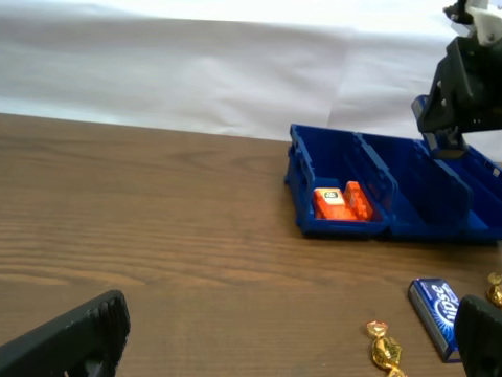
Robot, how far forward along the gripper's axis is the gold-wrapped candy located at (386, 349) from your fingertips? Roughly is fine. The gold-wrapped candy located at (386, 349): 12 cm.
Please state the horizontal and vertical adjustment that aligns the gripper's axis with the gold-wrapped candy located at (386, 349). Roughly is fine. It's 8 cm to the right and 17 cm down in the gripper's frame.
